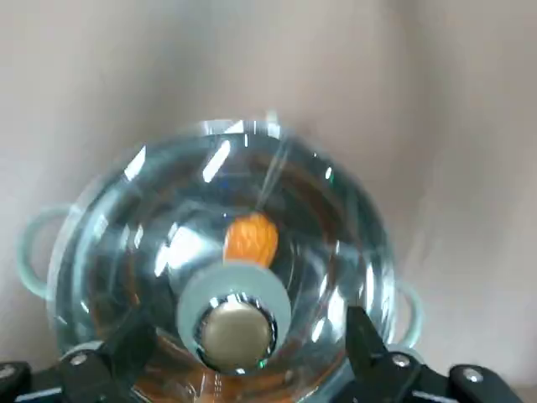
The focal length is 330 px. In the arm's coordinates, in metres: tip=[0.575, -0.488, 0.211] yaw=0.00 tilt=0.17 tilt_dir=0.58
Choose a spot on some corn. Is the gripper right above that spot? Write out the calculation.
Corn: at (248, 238)
Spot straight below the gripper: (250, 299)
Offset right in the image ≈ 0.005 m
Offset up in the image ≈ 0.020 m
Image right, in the arm's axes = (cos(yaw), sin(yaw)) = (cos(0.00), sin(0.00)) = (1.000, 0.000)
Image up, in the arm's axes = (-sin(yaw), cos(yaw)) = (0.000, 1.000)
Move = offset right × image right + offset up × image up = 0.005 × (1.000, 0.000) + 0.020 × (0.000, 1.000) = (0.005, 0.020) m
New position = tip + move = (0.575, -0.488) + (0.005, 0.020) = (0.580, -0.468) m
Length of the move = √(0.005² + 0.020²) = 0.021 m
Lined up (within 0.02 m)? 0.021 ≥ 0.02, so no
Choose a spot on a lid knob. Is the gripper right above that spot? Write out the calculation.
Lid knob: at (234, 333)
Spot straight below the gripper: (250, 299)
Offset right in the image ≈ -0.009 m
Offset up in the image ≈ -0.016 m
Image right, in the arm's axes = (cos(yaw), sin(yaw)) = (cos(0.00), sin(0.00)) = (1.000, 0.000)
Image up, in the arm's axes = (-sin(yaw), cos(yaw)) = (0.000, 1.000)
Move = offset right × image right + offset up × image up = -0.009 × (1.000, 0.000) + (-0.016) × (0.000, 1.000) = (-0.009, -0.016) m
New position = tip + move = (0.575, -0.488) + (-0.009, -0.016) = (0.566, -0.504) m
Length of the move = √((-0.009)² + (-0.016)²) = 0.018 m
Lined up (within 0.02 m)? 0.018 < 0.02, so yes
